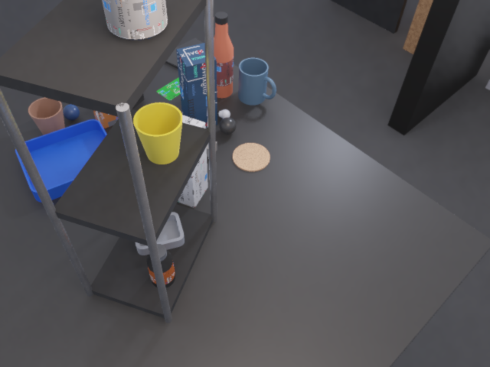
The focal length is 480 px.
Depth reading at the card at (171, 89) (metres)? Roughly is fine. Roughly 1.32 m.
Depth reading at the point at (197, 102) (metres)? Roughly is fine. Roughly 1.15 m.
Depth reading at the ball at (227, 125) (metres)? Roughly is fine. Roughly 1.19 m.
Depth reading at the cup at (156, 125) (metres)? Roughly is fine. Roughly 0.79 m.
